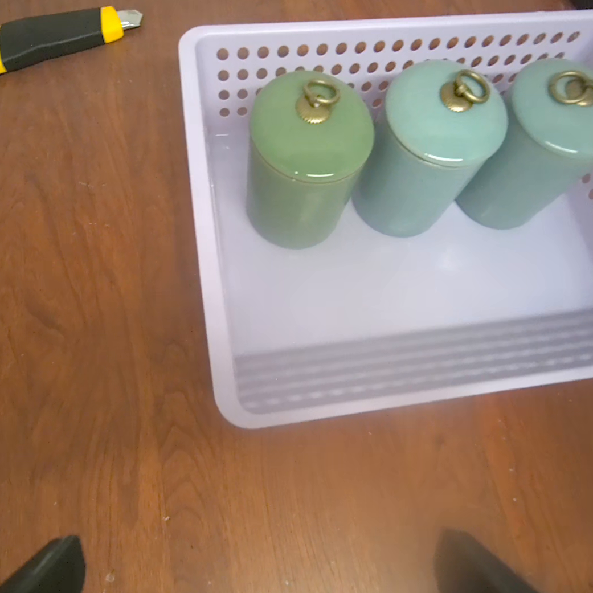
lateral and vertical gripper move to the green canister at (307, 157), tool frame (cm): right: 2.7 and up: 7.0
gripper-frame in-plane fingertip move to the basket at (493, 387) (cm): right: 12.3 and down: 3.0
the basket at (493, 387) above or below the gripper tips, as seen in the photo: above
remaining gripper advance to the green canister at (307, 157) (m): 0.189
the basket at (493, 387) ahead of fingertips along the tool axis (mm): 107
